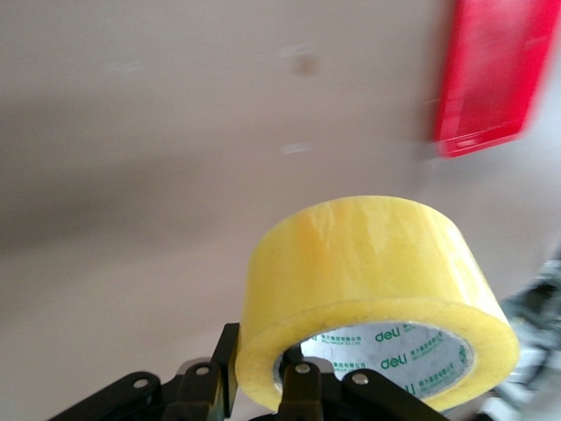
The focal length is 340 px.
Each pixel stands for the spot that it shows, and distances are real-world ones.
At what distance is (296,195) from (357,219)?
411mm

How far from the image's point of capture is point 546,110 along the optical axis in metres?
0.729

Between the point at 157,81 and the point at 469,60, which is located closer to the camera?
the point at 157,81

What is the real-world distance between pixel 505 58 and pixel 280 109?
43.6 centimetres

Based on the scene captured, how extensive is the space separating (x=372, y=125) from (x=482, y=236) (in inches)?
20.40

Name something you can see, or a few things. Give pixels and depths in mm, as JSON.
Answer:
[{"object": "tape", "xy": [368, 271], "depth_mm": 101}]

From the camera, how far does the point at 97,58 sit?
33.6 cm

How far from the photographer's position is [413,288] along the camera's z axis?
0.319ft

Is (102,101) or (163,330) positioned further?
(163,330)

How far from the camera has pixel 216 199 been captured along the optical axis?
467 millimetres

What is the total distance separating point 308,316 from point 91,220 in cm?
38.5

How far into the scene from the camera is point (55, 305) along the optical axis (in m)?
0.429

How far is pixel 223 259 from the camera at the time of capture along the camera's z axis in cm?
51.6

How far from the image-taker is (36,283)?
40.6 centimetres

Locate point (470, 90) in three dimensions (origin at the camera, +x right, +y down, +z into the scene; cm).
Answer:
(32.3, -21.3, 58.2)

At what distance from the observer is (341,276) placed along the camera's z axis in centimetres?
10.2

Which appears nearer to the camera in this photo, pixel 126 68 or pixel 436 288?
pixel 436 288

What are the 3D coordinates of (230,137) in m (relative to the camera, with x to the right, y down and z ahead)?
(-0.068, -0.098, 0.435)
